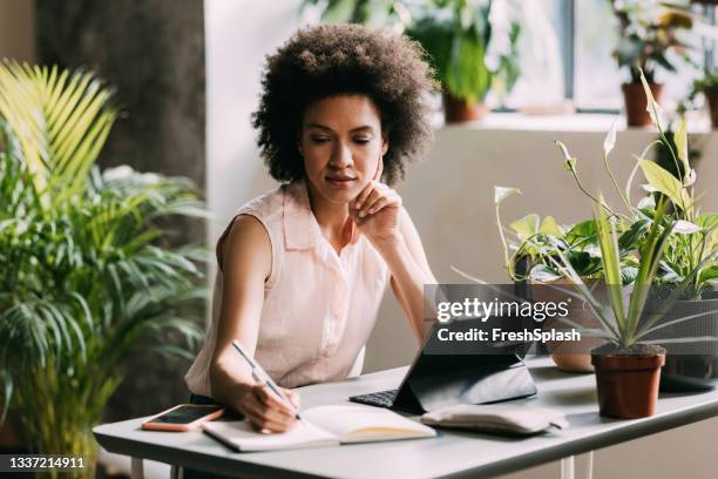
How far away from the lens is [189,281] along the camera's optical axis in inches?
189

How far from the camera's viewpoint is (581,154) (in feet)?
13.4

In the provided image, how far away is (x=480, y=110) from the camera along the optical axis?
4.57m

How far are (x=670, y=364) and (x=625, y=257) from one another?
25 centimetres

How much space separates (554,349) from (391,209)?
0.50 meters

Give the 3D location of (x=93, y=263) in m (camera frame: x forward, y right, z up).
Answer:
(4.05, -0.85, -0.08)

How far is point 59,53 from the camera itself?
16.6 feet

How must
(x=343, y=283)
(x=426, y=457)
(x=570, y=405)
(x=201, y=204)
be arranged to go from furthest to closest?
(x=201, y=204) → (x=343, y=283) → (x=570, y=405) → (x=426, y=457)

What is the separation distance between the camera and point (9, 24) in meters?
5.22

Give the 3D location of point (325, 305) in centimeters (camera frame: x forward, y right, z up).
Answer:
(284, -8, -15)

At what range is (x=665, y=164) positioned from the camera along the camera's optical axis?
378cm

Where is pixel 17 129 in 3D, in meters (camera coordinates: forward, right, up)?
(4.18, -1.13, 0.36)

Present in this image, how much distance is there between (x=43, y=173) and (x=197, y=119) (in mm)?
700

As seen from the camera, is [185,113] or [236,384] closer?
[236,384]

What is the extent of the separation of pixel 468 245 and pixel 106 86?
158cm

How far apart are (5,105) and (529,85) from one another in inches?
75.9

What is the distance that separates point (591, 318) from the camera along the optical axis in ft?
8.59

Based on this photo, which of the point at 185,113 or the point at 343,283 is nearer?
the point at 343,283

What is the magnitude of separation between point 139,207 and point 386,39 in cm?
171

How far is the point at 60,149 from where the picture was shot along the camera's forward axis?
427cm

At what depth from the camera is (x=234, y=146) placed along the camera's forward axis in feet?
15.7

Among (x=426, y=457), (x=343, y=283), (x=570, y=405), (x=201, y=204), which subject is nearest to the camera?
(x=426, y=457)

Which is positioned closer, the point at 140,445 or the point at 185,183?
the point at 140,445
